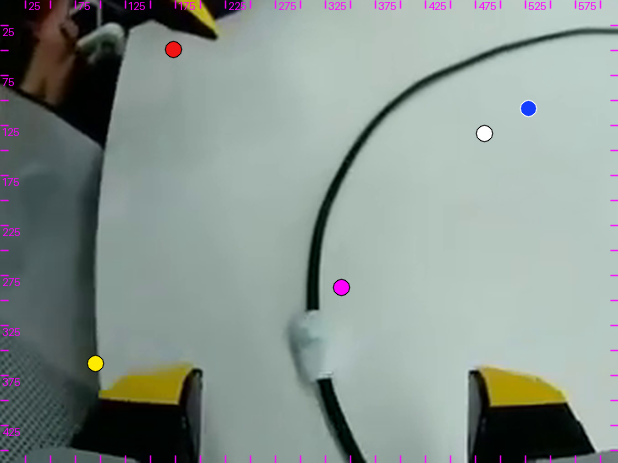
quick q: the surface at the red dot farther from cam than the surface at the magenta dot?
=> Yes.
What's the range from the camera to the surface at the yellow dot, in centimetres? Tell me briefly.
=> Estimated at 22.4 cm.
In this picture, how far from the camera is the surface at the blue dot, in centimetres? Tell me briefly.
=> Approximately 25.4 cm.
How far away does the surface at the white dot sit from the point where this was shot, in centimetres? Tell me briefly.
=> I'd estimate 24.7 cm.
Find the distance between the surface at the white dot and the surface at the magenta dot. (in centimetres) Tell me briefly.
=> Just about 15.0 cm.
